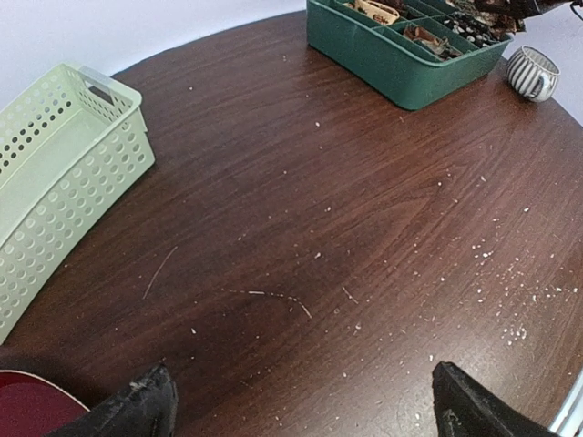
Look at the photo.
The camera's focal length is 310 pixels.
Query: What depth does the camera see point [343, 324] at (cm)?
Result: 23.5
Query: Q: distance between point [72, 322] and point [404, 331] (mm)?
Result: 292
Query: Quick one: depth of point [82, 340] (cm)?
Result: 20.9
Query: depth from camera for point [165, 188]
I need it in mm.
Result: 285
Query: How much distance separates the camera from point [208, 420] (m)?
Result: 0.193
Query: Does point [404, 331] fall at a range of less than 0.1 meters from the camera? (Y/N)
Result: N
